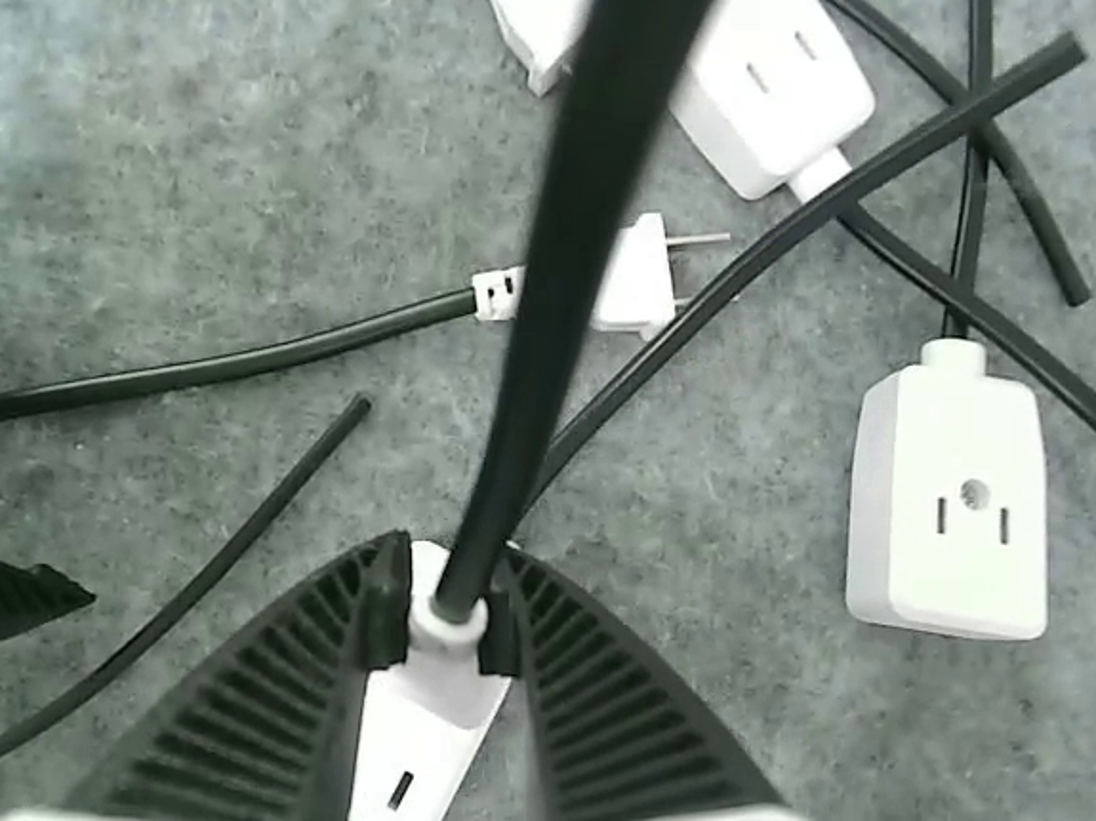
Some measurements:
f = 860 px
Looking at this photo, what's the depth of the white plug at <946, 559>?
Roughly 15.6 centimetres.
